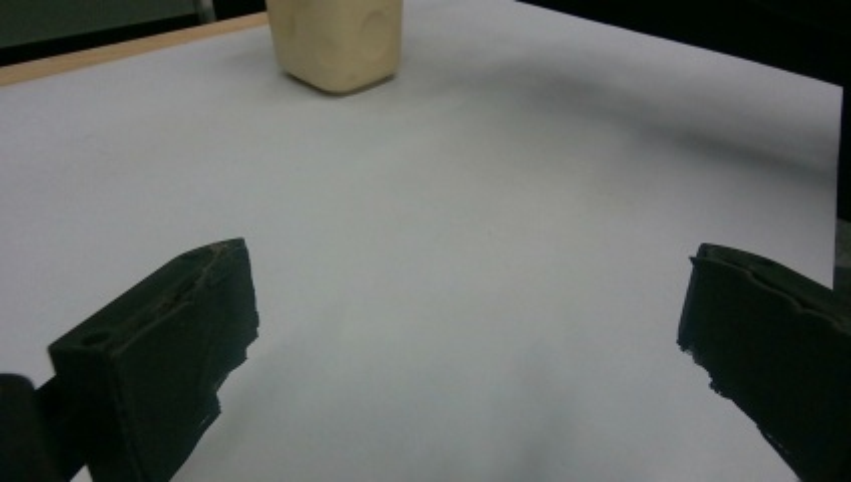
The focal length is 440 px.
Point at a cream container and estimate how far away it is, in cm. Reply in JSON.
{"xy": [336, 45], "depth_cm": 30.6}
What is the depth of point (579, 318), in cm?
19.2
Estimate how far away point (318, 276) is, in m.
0.199
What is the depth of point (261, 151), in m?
0.273
